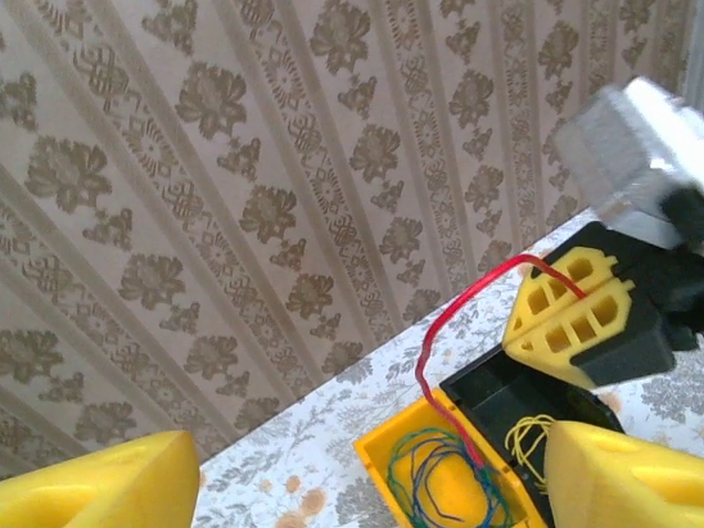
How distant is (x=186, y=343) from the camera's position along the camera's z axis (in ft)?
1.918

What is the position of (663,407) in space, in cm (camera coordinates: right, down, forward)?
(35.9, 16.6, 56.6)

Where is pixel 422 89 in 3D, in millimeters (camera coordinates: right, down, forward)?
(79, -198, 566)

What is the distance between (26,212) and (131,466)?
0.442 meters

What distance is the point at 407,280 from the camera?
71.2cm

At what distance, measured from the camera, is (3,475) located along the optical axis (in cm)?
55.3

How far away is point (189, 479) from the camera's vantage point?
0.093m

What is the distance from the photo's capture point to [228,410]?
66.9cm

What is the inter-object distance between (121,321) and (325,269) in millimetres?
240

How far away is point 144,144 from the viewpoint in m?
0.455

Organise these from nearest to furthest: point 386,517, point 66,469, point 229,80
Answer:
1. point 66,469
2. point 229,80
3. point 386,517

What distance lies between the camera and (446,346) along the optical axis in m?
0.715

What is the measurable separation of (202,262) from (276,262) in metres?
0.087

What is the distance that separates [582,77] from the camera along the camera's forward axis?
679 mm

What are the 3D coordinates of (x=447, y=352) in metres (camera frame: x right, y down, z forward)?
(0.136, 0.126, 0.708)

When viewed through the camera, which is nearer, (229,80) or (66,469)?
(66,469)

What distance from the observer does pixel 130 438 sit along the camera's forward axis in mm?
613

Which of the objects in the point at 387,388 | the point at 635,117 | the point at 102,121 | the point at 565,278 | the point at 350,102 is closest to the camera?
the point at 635,117

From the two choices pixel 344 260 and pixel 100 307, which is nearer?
pixel 100 307

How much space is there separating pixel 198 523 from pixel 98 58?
54.5 centimetres

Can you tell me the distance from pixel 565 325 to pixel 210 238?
0.409 meters

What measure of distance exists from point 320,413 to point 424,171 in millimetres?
357
